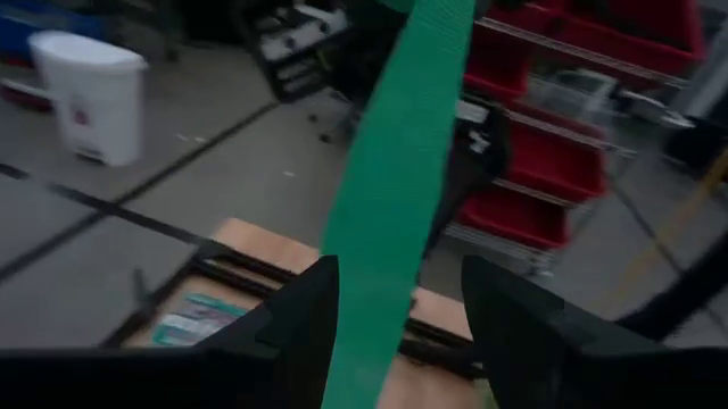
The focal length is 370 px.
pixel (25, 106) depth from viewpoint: 2.34 m
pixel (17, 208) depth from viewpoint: 1.68 m
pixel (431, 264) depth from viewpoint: 2.12 m
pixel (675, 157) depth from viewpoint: 4.73 m
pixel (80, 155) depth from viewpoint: 2.09 m
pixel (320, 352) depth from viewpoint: 0.08 m
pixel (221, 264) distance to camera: 0.71 m
